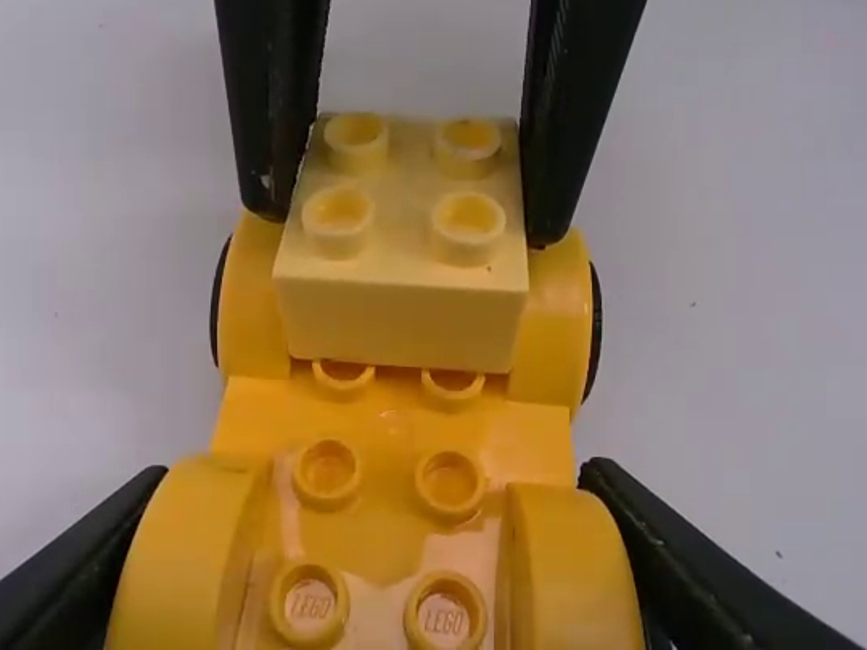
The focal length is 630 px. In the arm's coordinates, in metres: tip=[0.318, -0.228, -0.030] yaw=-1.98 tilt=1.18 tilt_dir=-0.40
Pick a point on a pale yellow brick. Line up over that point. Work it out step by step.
Pale yellow brick: pixel (406, 322)
Where the gripper would land: (380, 498)
Error right in the image ≈ 0.004 m
Error up in the image ≈ 0.015 m
Image right, in the arm's axes = (cos(yaw), sin(yaw)) = (cos(-1.98), sin(-1.98)) = (-0.398, -0.917)
Image up, in the arm's axes = (-sin(yaw), cos(yaw)) = (0.917, -0.398)
Move = error right × image right + error up × image up = 0.004 × (-0.398, -0.917) + 0.015 × (0.917, -0.398) = (0.012, -0.010) m
Target = tip + move = (0.318, -0.228) + (0.012, -0.010) = (0.330, -0.238) m
Length of the move = √(0.012² + (-0.010)²) = 0.016 m
Lined up before the move (within 0.02 m)? 0.016 < 0.02, so yes
